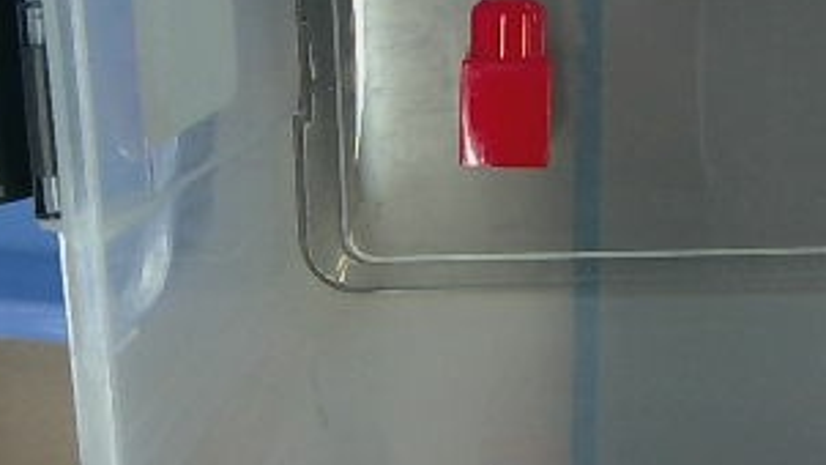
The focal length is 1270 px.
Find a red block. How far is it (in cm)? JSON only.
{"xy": [510, 72], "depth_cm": 43.0}
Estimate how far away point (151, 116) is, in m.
0.334
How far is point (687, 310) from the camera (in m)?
0.482
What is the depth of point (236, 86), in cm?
40.4
